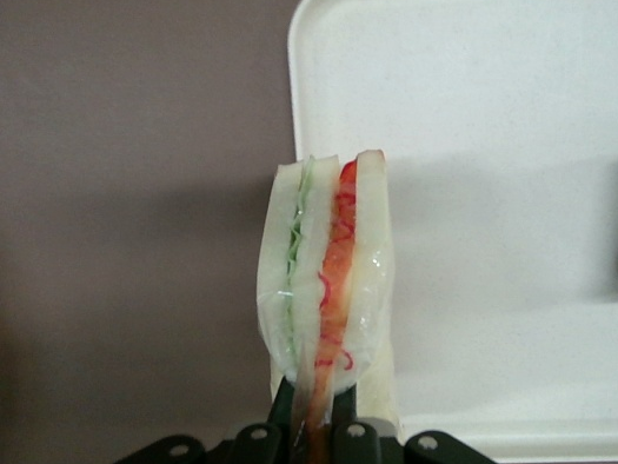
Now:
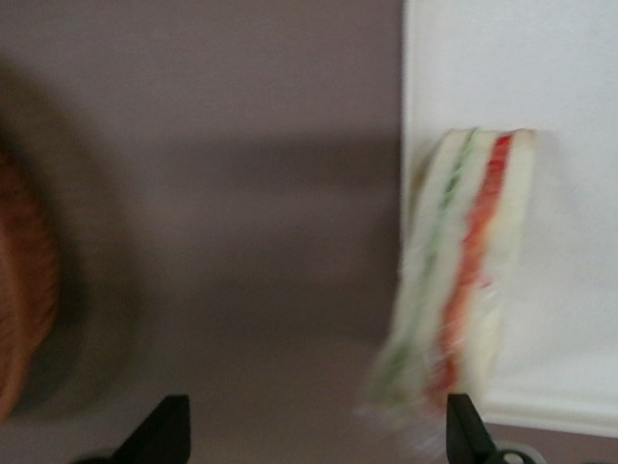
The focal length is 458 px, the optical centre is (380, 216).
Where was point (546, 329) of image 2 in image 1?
[464, 360]
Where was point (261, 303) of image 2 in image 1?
[161, 365]
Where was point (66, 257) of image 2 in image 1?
out of view
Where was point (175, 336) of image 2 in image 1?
[62, 415]
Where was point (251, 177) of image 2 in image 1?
[139, 228]
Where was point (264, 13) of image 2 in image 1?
[141, 55]
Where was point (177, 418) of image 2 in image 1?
on the gripper
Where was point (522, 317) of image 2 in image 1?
[438, 350]
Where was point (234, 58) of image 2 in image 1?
[112, 103]
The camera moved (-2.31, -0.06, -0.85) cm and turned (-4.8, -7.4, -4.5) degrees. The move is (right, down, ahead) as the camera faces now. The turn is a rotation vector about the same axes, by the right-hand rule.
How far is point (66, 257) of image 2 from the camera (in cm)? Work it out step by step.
Match in image 1: out of view, so can't triangulate
Depth: about 32.9 cm
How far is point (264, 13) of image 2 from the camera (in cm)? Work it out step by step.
Match in image 1: (141, 55)
Lens distortion: small
Without the rotation = (141, 55) rotated by (4.8, 7.4, 4.5) degrees = (219, 5)
Parallax in x = 219 - 264 = -45 px
Pixels from centre = 219 - 380 = -161 px
Depth = (focal length * move right - pixels from centre * move ahead) / parallax = (458 * (-2.31) - (-161) * (-0.85)) / (-45) = (-1057.98 - 136.85) / (-45) = -1194.83 / (-45) = 26.6 cm
